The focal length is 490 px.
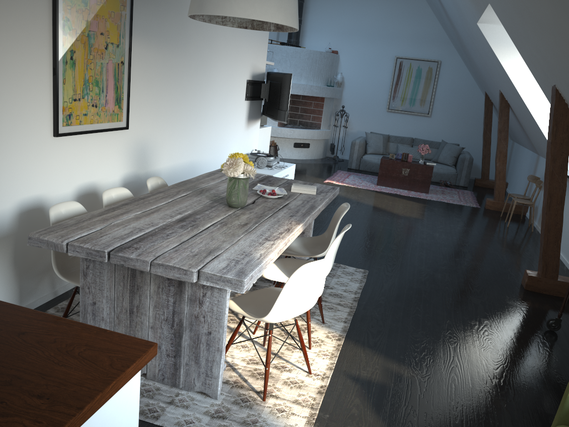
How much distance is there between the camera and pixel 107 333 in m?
1.37

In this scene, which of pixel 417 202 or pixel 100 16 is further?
pixel 417 202

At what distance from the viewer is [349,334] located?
11.2 feet

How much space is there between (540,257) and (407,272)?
1.23 meters

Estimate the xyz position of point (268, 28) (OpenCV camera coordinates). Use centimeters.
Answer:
(-11, -127, 339)

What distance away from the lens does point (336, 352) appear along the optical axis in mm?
3169

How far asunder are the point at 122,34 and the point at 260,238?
2.00 m

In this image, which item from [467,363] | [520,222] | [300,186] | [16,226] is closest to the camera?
[16,226]

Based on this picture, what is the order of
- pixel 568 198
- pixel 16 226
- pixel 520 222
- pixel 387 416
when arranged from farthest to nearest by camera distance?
pixel 520 222 → pixel 568 198 → pixel 16 226 → pixel 387 416

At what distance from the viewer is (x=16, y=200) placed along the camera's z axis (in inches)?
117

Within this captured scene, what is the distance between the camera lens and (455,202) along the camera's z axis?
321 inches

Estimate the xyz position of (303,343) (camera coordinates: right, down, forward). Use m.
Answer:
(0.11, 0.74, 2.82)

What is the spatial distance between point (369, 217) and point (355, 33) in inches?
233

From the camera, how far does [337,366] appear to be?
3.01m

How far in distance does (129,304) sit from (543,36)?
352 centimetres

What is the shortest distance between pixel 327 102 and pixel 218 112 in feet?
19.0

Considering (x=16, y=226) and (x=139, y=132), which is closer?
(x=16, y=226)

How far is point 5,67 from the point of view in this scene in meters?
2.73

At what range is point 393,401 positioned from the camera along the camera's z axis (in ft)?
9.00

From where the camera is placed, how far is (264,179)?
14.2 ft

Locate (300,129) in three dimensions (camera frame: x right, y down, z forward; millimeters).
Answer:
(353, -1812, 10607)

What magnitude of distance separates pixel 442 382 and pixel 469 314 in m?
1.14

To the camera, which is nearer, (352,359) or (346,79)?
(352,359)
